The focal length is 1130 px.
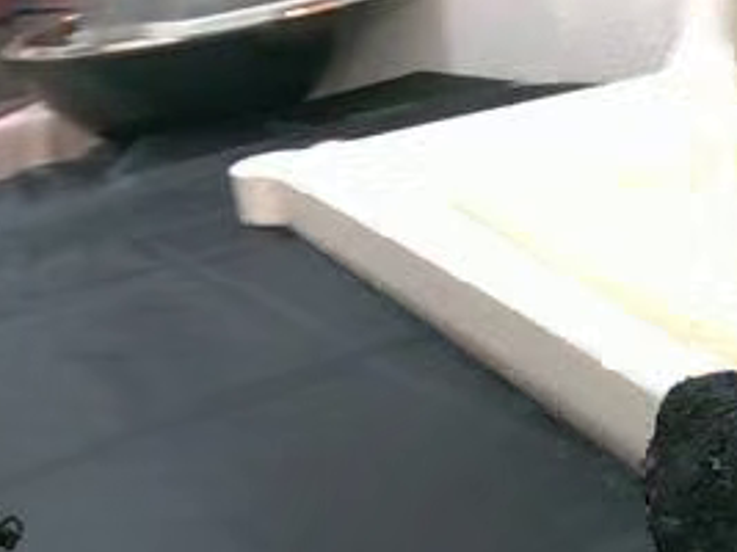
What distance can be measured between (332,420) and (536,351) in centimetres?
7.9

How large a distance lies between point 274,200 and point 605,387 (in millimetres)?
318

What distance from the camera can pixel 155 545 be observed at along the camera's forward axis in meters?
0.352

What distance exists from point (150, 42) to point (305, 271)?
395 mm

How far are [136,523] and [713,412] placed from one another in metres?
0.301

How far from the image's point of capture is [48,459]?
415 mm

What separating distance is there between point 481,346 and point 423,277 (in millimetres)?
55

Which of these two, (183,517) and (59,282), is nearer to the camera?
(183,517)

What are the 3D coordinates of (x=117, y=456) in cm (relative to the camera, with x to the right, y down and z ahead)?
(-9.4, 6.7, 41.0)

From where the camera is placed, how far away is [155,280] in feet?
1.942

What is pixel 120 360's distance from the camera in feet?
1.626

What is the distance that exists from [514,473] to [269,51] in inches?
24.62

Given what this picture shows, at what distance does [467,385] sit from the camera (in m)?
0.439

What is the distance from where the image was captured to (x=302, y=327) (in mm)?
512

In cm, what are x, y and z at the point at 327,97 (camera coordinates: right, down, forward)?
(-3.8, -15.3, 100.6)

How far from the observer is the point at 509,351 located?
17.05 inches

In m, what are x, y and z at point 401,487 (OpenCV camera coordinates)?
(0.011, 0.070, 0.372)

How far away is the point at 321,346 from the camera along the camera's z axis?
1.604 ft

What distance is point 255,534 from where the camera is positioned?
352 mm
